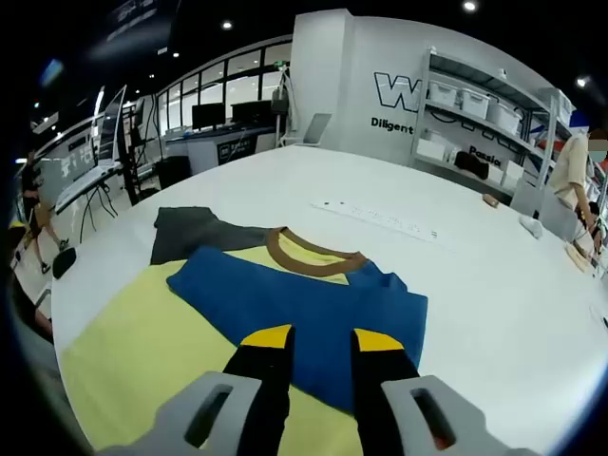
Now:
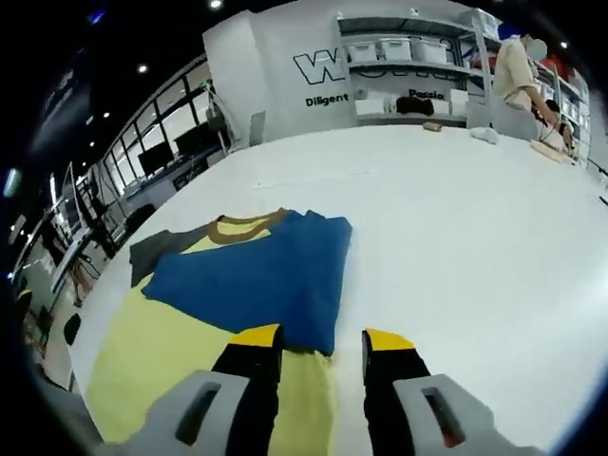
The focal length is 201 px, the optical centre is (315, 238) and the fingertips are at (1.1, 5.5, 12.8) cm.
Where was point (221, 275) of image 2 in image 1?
[272, 304]
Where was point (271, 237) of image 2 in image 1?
[347, 287]
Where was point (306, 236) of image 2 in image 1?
[386, 302]
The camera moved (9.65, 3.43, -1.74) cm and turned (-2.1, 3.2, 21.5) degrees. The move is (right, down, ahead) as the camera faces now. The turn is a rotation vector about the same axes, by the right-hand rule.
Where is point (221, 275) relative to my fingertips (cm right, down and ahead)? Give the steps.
Same point in image 1: (272, 304)
Lens distortion: too large to triangulate
Depth by eye ≈ 21.3 cm
Right of the camera ≈ -10.9 cm
Down from the camera ≈ 4.4 cm
From the fingertips = (right, down, depth) - fingertips = (-10.9, 4.4, 21.3) - (1.1, 5.5, 12.8) = (-12.0, -1.1, 8.5) cm
Would the fingertips close on that exact spot? no
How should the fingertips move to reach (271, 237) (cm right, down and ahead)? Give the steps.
Same point in image 1: (347, 287)
Lens distortion: small
Without the rotation = (347, 287) rotated by (2.1, -3.2, -21.5) degrees = (350, 266)
Disparity in x = 350 - 271 = 79 px
Pixels from centre = 350 - 315 = 35 px
Depth = (focal length · move right - pixels from centre · move ahead) / disparity = (201 · 9.65 - 35 · (-1.74)) / 79 = (1939.65 - (-60.9)) / 79 = 2000.55 / 79 = 25.3 cm
Right of the camera ≈ -5.7 cm
Down from the camera ≈ -0.2 cm
From the fingertips = (right, down, depth) - fingertips = (-5.7, -0.2, 25.3) - (1.1, 5.5, 12.8) = (-6.8, -5.7, 12.5) cm
Would the fingertips close on that exact spot? no
